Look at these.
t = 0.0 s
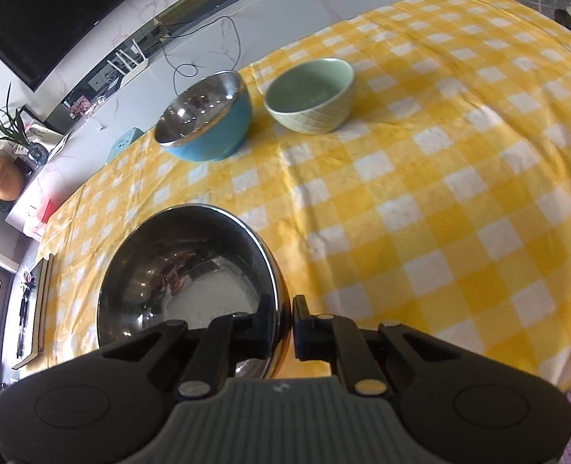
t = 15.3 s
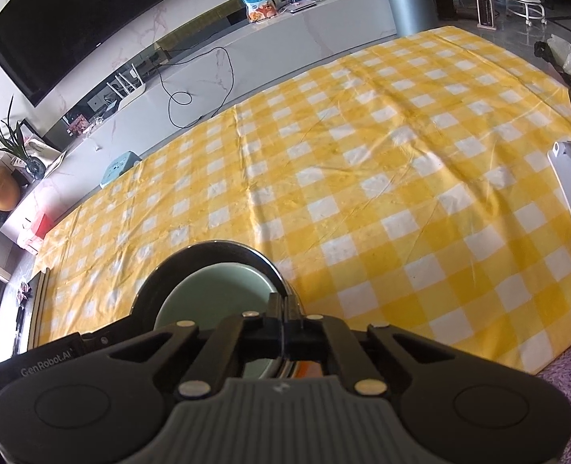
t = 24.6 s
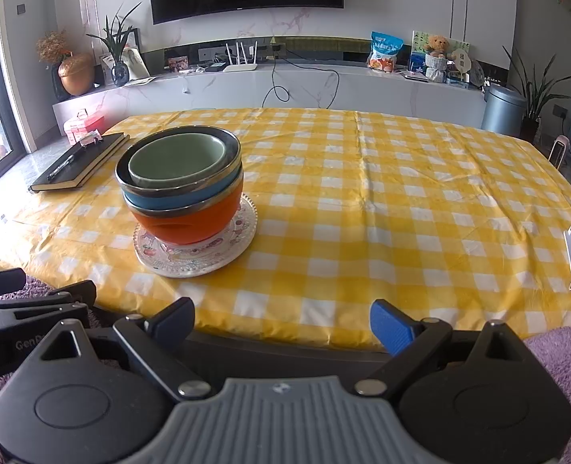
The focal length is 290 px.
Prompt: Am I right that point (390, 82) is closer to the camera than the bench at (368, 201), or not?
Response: No.

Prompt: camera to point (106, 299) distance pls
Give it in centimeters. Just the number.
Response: 28.3

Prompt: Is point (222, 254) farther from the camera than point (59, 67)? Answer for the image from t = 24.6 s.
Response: No.

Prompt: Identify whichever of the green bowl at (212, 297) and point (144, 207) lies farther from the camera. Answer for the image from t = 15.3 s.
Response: point (144, 207)

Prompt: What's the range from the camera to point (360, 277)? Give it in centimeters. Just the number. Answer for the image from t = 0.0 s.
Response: 22.0

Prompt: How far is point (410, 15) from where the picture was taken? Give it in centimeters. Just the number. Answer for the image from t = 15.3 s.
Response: 112.6

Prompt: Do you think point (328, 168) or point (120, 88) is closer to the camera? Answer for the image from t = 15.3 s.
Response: point (328, 168)

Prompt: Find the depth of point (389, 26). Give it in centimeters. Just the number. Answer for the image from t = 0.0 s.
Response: 37.6

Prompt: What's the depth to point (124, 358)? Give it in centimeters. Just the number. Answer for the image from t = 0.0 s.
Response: 6.8

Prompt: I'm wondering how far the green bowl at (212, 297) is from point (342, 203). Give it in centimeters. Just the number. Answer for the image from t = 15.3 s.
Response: 19.0

